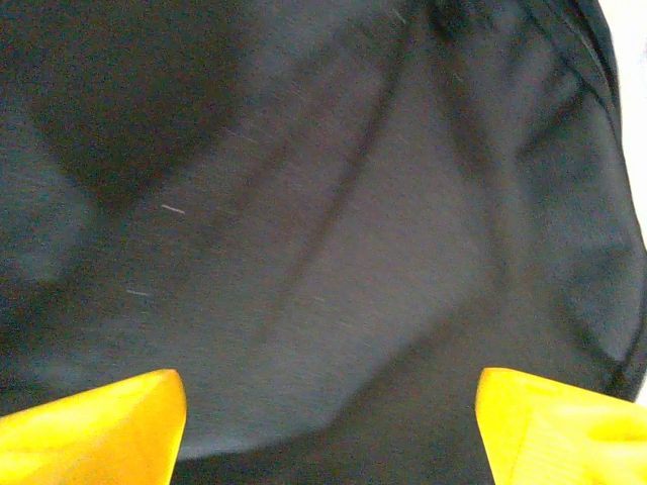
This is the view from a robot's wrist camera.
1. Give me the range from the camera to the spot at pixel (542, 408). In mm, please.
It's 70mm away.
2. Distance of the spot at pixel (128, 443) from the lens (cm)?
Around 7.1cm.
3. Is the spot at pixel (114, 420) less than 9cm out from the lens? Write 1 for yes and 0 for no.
1
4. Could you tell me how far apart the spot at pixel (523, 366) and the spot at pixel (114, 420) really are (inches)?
Just about 9.1in.
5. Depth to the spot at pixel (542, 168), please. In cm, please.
The depth is 23.8cm.
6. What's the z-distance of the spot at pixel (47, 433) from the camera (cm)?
7.0cm, roughly.
